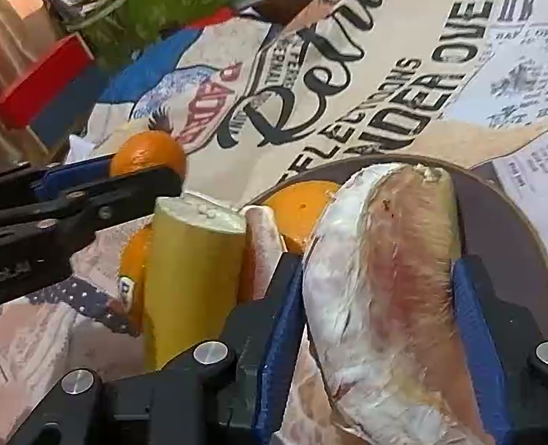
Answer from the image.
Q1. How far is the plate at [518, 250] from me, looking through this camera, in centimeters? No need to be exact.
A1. 16 cm

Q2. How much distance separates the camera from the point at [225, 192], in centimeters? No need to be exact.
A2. 30 cm

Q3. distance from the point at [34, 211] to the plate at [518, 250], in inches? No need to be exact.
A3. 7 in

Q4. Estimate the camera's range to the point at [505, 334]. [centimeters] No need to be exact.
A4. 8 cm

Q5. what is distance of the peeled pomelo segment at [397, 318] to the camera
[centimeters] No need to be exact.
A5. 11 cm

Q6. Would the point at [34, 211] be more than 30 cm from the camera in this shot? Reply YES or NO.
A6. NO

